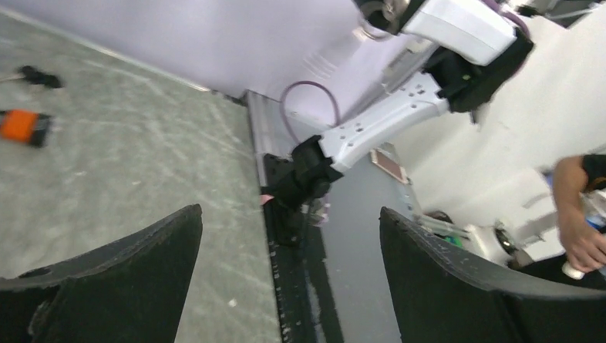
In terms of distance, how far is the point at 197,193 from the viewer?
20.85 inches

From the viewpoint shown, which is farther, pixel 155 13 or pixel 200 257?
pixel 155 13

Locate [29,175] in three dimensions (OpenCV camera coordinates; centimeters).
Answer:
(-32.5, 0.5, 39.2)

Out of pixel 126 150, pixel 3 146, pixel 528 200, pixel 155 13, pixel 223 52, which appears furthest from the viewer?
pixel 528 200

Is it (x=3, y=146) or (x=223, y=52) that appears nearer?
(x=3, y=146)

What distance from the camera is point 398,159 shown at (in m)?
1.10

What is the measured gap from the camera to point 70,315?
0.211ft

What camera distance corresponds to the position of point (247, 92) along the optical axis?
30.57 inches

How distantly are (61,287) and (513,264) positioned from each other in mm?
1204

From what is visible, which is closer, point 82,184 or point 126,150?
point 82,184

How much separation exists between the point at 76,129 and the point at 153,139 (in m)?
0.11

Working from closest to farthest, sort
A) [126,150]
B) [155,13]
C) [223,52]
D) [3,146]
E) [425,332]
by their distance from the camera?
[425,332], [3,146], [126,150], [155,13], [223,52]

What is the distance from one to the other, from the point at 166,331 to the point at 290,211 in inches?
19.97

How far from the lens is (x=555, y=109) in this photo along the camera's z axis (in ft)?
4.96

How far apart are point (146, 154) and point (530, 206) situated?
7.665 ft

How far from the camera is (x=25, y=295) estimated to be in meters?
0.05

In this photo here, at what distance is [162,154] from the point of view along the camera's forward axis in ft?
1.74

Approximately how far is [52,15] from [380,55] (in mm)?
649

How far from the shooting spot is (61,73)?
19.56 inches

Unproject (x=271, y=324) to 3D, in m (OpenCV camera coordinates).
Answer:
(-0.045, 0.221, 0.480)

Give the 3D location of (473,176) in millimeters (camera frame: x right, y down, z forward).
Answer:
(999, 27, 1936)

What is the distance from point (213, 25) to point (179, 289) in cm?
62.5

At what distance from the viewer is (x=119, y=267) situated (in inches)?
3.22
